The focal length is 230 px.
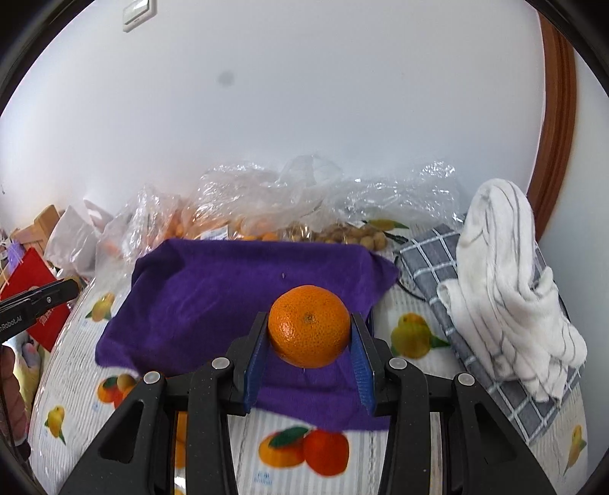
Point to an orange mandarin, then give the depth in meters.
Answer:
(309,330), 0.099 meters

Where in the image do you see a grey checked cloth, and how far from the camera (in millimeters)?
[430, 259], 282 millimeters

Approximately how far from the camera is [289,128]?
1.119 ft

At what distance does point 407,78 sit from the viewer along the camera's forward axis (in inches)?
10.21

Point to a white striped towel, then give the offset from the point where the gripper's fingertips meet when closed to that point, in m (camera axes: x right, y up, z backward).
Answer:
(506, 282), offset (0.205, 0.013, -0.050)

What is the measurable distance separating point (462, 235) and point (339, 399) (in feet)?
0.90

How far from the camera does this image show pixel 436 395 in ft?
0.20

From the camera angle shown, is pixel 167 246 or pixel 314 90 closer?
pixel 314 90

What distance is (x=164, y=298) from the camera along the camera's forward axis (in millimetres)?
303

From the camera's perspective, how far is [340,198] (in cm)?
30.1

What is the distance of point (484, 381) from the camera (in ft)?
0.54

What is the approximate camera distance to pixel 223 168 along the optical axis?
0.35 meters

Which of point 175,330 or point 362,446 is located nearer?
point 362,446

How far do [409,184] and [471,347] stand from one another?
0.21 meters

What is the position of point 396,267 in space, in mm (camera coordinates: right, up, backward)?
(121, -11, -308)

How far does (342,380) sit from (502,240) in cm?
22.8

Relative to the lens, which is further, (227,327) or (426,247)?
(426,247)

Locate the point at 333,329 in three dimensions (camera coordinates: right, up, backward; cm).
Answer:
(1.1, -3.2, -10.2)

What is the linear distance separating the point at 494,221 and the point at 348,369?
0.23m

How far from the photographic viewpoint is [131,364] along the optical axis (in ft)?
0.70
